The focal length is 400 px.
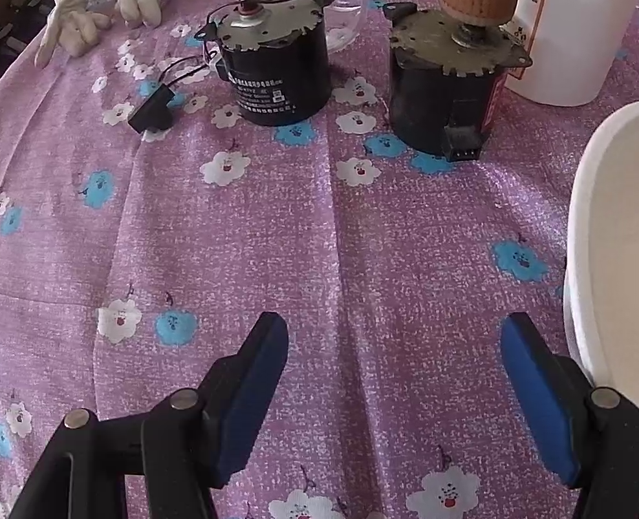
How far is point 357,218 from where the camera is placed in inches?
6.87

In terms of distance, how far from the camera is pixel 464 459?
0.409ft

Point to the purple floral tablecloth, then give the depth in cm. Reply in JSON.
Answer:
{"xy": [332, 244], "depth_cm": 17.0}

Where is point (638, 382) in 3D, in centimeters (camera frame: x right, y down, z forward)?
(12.2, 5.4, 11.4)

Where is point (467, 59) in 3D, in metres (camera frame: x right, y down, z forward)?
(0.060, -0.084, 0.143)

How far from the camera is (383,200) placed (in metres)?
0.178

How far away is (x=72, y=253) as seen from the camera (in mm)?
191

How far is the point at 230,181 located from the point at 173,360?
0.301ft

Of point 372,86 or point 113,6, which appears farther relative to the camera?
point 113,6

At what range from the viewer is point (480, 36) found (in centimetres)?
14.4

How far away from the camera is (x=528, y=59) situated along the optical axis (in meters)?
0.137

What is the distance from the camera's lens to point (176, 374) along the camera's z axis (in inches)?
6.10

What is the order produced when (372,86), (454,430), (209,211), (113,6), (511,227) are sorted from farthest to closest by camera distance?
1. (113,6)
2. (372,86)
3. (209,211)
4. (511,227)
5. (454,430)

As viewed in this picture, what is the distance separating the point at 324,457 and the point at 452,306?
3.02 inches

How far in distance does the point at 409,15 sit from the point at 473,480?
20.6 cm

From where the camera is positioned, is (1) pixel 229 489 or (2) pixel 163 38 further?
(2) pixel 163 38

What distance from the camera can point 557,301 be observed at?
142mm

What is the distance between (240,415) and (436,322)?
0.298 feet
